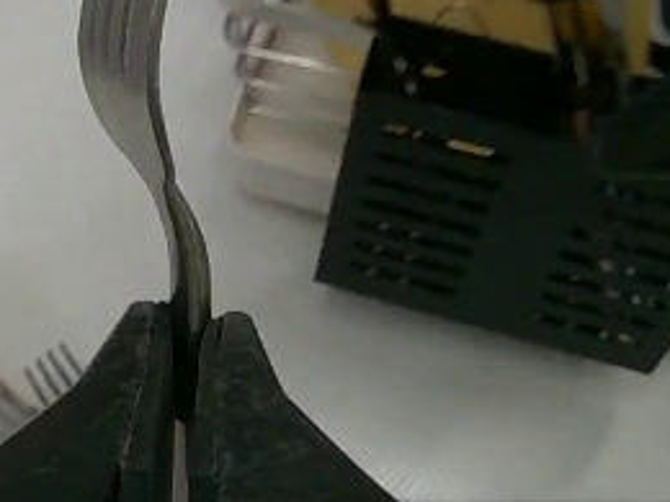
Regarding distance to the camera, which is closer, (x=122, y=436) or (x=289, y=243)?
(x=122, y=436)

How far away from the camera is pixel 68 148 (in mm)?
523

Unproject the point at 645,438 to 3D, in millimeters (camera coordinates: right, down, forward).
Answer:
(140, 85, 478)

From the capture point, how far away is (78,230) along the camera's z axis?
19.52 inches

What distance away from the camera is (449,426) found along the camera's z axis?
46.8 cm

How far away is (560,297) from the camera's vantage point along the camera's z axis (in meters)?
0.436

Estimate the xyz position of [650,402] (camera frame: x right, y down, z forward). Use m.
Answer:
(0.146, 0.070, 0.488)

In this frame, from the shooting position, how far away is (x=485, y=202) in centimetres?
39.4

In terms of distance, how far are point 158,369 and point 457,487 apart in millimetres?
357

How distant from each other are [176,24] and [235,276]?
0.175 metres

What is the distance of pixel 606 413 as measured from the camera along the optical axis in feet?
1.581

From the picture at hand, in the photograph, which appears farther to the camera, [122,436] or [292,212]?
[292,212]

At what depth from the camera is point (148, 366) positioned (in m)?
0.114

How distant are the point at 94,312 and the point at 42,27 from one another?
7.59 inches

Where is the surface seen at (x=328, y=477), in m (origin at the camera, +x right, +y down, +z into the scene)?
(-0.001, 0.019, 0.085)

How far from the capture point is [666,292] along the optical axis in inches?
16.21

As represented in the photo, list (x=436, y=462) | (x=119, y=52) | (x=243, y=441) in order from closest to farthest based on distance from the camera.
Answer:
1. (x=243, y=441)
2. (x=119, y=52)
3. (x=436, y=462)

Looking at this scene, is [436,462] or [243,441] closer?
[243,441]

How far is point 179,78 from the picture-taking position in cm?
55.9

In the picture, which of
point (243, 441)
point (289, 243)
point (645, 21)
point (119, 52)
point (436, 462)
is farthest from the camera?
point (289, 243)

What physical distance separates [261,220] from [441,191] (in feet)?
0.467

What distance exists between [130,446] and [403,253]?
0.343m

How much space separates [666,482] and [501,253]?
0.459ft
